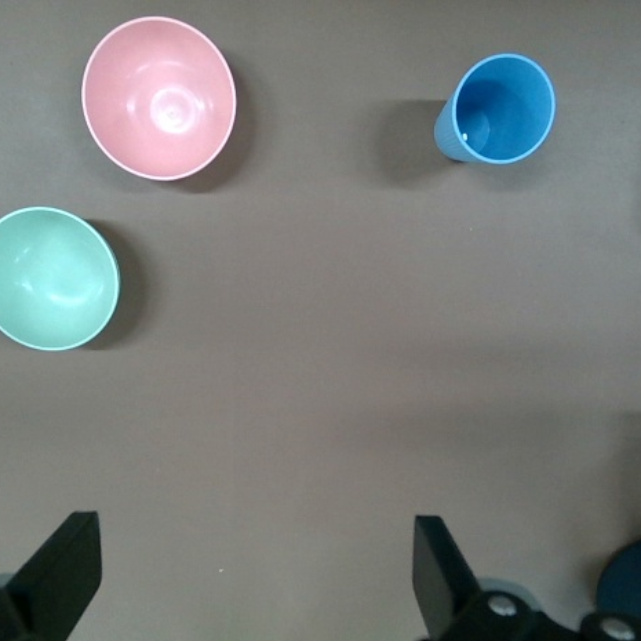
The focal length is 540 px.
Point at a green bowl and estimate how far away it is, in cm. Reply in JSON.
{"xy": [47, 272], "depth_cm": 53.8}
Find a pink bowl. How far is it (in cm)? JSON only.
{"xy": [157, 82], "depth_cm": 50.1}
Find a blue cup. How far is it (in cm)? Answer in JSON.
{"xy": [496, 117], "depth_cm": 50.5}
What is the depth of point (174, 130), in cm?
51.4
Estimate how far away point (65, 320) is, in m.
0.538
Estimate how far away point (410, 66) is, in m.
0.511
